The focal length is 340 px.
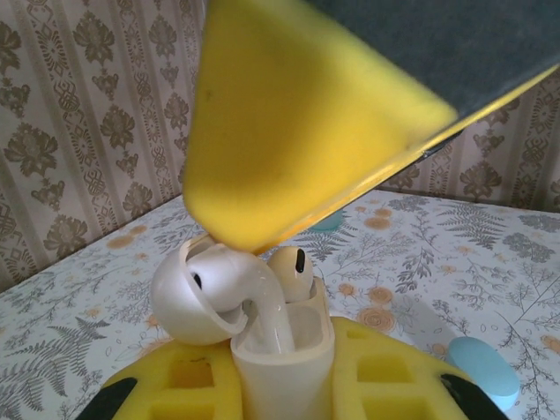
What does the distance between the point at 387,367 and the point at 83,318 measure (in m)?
0.416

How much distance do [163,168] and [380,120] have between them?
69.3 centimetres

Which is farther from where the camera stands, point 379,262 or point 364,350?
point 379,262

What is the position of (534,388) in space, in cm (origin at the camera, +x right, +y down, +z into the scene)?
(21.1, 14.8, 27.9)

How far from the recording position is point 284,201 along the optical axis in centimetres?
4.7

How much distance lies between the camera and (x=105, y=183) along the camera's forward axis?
1.883 ft

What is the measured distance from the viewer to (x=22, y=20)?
43.9 centimetres

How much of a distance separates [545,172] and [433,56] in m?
0.689

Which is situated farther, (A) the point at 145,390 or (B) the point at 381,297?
(B) the point at 381,297

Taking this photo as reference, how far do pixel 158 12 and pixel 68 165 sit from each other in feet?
1.050

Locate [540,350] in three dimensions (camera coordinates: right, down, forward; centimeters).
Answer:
(24.0, 13.0, 31.2)

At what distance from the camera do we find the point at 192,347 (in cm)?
7.1

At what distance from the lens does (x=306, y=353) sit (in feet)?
0.208

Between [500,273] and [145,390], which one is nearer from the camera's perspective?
[145,390]

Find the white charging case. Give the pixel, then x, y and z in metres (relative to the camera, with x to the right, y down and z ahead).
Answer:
[280, 387], at (0.000, 0.032, 0.061)

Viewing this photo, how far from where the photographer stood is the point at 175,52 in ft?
2.182

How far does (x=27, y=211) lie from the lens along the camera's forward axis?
1.556ft

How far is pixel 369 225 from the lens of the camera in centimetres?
54.5
